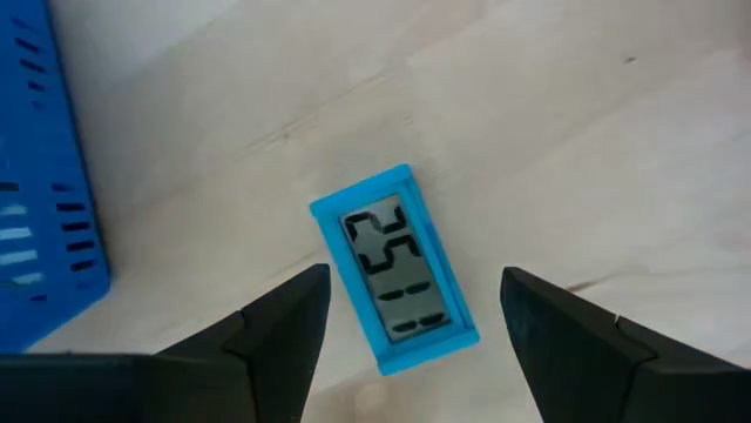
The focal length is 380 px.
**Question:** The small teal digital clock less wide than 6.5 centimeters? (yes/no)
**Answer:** Yes

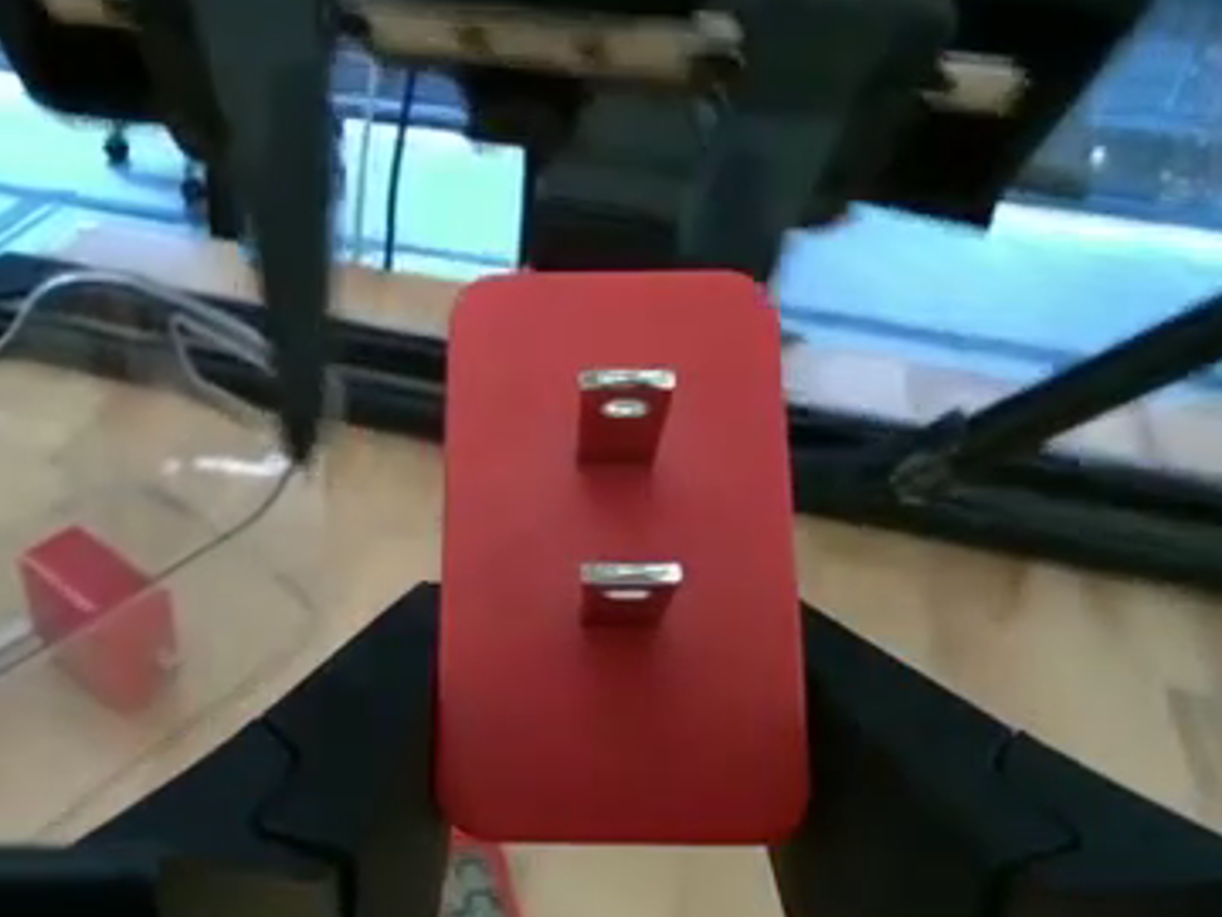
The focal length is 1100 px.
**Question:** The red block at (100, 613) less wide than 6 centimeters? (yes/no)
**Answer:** Yes

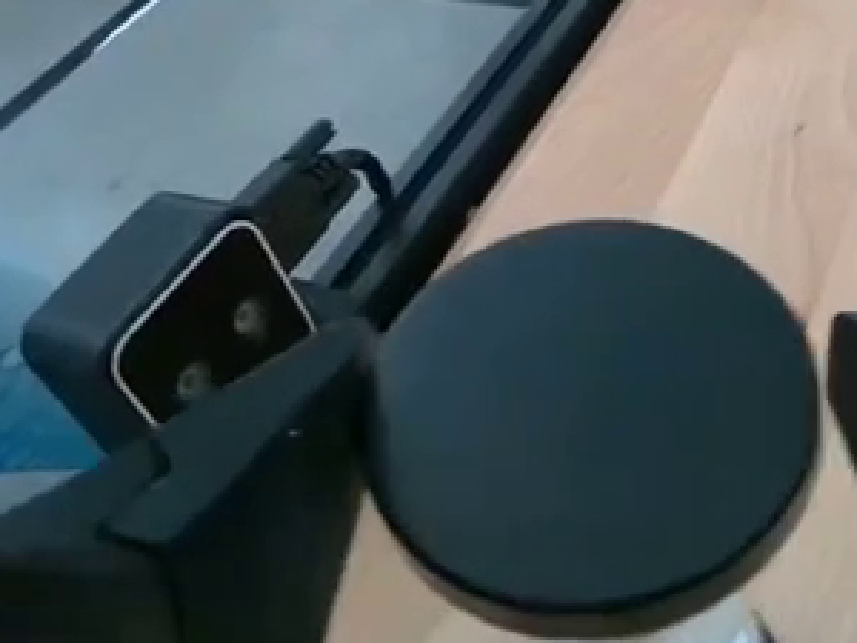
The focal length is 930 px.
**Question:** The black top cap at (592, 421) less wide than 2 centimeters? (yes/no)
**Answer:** No

